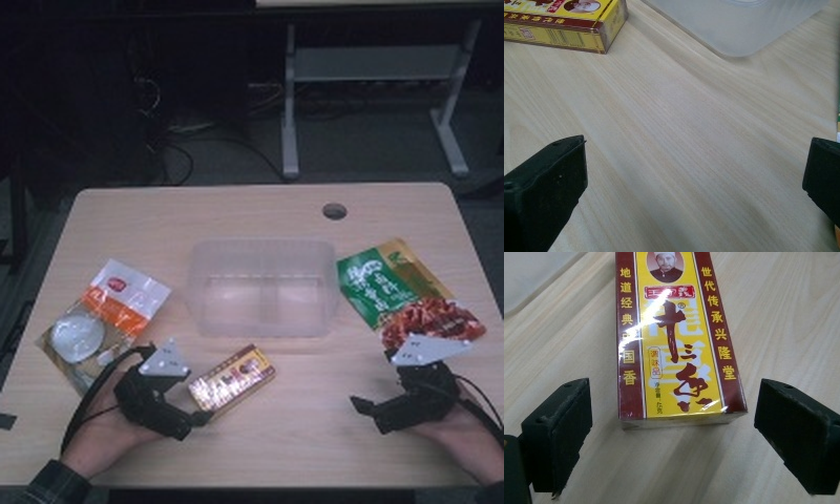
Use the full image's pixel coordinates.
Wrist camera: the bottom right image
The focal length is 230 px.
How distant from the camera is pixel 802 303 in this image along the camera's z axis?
0.555ft

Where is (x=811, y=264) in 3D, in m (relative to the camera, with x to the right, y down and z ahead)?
(0.109, -0.089, 0.187)

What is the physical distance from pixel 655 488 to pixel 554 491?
58 millimetres

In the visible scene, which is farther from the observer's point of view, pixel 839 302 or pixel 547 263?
pixel 839 302

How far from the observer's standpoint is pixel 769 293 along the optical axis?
0.169m

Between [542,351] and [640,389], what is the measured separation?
71 millimetres

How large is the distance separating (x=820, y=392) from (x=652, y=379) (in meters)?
0.106

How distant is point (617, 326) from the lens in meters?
0.114

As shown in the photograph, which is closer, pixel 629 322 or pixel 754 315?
pixel 629 322

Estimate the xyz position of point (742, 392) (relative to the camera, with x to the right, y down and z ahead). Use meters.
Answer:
(0.033, 0.007, 0.109)

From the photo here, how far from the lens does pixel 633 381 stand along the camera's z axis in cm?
10.4

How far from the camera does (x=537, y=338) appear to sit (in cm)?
13.1

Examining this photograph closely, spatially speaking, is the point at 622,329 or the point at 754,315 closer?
the point at 622,329

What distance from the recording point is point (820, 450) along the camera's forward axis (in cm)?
6.8

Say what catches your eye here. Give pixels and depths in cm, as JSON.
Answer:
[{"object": "red-and-yellow box", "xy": [673, 341], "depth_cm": 11.4}]

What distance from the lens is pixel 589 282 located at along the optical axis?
15.2 centimetres

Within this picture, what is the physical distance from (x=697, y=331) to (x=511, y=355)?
107mm

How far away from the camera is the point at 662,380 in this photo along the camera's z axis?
0.347ft
